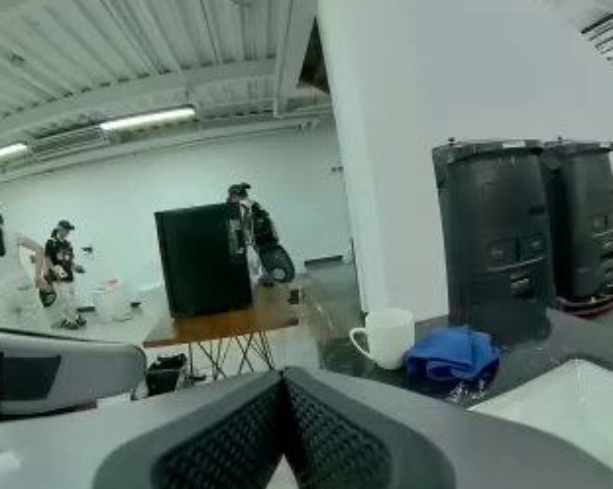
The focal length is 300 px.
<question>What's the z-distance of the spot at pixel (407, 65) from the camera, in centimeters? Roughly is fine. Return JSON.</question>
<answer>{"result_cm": 95}</answer>
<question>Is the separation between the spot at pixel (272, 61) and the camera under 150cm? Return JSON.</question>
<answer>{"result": false}</answer>
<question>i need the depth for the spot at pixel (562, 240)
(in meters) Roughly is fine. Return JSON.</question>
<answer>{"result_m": 1.47}</answer>
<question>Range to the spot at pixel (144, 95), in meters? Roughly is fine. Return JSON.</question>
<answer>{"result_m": 2.86}</answer>
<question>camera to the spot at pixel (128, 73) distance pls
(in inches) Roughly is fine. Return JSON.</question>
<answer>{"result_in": 104}</answer>
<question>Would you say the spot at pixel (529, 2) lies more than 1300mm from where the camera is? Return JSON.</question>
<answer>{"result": true}</answer>
